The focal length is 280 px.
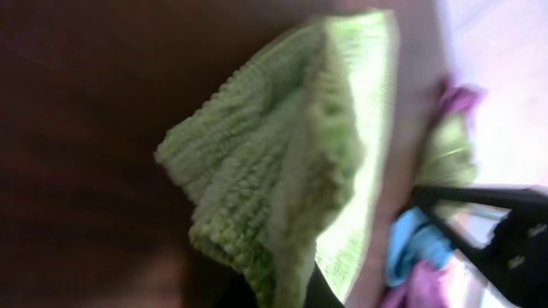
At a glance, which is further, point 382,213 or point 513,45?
point 513,45

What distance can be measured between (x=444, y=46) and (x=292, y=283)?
49.2cm

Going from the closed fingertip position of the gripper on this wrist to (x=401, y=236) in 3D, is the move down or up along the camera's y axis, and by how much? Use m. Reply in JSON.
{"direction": "down", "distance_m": 0.077}

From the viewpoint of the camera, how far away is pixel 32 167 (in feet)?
0.216

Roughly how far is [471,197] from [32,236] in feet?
0.677

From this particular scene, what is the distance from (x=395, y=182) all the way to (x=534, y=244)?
7.16 inches

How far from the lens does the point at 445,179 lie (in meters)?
0.406

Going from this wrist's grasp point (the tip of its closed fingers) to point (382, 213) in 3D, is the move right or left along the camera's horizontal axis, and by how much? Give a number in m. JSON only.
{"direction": "right", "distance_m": 0.120}

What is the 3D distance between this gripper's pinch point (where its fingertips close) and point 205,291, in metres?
0.044

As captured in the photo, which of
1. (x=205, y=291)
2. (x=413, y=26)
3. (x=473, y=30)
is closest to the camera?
(x=205, y=291)

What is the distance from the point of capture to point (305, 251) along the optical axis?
0.255ft

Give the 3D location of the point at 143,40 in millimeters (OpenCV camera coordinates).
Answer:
(-39, -33, 81)

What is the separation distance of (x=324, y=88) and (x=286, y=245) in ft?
0.189

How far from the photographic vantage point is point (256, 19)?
0.114 meters

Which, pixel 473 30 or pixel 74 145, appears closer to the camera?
pixel 74 145

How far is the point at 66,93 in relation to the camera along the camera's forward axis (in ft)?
0.225

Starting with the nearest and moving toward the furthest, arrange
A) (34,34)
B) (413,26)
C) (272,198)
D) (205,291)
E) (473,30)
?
(34,34)
(272,198)
(205,291)
(413,26)
(473,30)

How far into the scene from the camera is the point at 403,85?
0.294 m

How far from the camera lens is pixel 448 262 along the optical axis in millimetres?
452

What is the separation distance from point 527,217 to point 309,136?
0.150 meters

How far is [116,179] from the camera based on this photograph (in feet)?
0.267

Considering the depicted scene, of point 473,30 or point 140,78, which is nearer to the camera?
point 140,78

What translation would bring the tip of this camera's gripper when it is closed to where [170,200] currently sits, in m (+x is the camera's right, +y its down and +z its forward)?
(-0.036, -0.018, 0.002)

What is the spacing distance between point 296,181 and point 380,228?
26.3 centimetres

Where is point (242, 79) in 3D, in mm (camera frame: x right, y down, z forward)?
(-12, -28, 104)

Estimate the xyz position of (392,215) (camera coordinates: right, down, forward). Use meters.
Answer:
(0.146, 0.076, 0.348)

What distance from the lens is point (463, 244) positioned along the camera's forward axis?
0.170m
